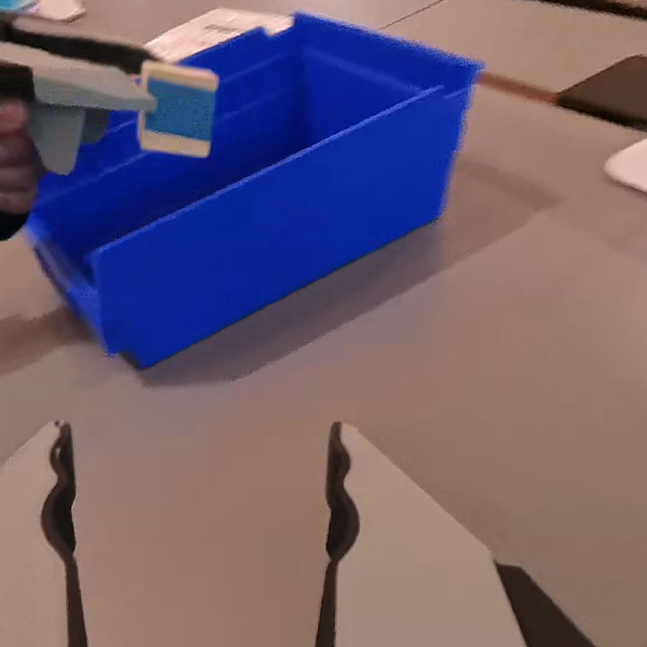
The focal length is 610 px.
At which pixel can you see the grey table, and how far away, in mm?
(500, 386), 388 mm

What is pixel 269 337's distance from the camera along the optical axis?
17.26 inches

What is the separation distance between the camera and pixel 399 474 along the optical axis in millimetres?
114

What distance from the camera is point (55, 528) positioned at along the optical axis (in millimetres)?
88

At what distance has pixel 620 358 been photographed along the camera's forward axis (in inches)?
15.78

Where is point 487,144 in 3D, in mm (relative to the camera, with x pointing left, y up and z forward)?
(-128, 137, 616)

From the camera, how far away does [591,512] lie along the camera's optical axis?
1.040 feet

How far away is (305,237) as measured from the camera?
45.0cm

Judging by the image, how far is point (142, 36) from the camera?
98.4 centimetres

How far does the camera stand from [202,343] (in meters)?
0.439

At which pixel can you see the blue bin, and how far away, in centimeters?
[270, 221], 42.0 centimeters
